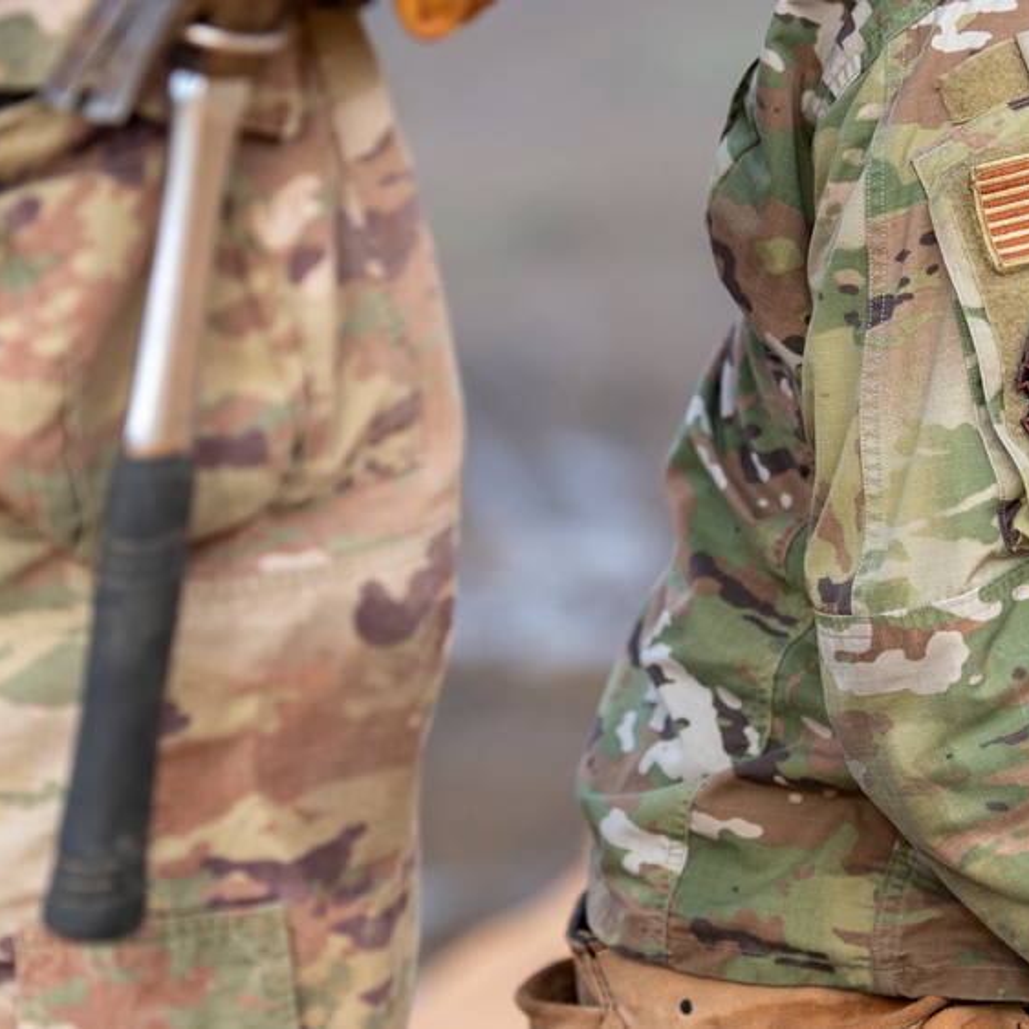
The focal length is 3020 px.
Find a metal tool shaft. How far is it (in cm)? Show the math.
Pixel: (149, 537)
Edges: (90, 932), (207, 75)
Size in the image = √((207 - 90)² + (932 - 75)²) = 865 px
Actual size ≈ 29.6 cm
Depth = focal length × actual size / size in the image = 3020 × 29.6 / 865 = 103.3 cm
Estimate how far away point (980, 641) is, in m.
1.290
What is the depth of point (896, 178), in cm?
128.6
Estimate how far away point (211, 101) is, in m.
1.045
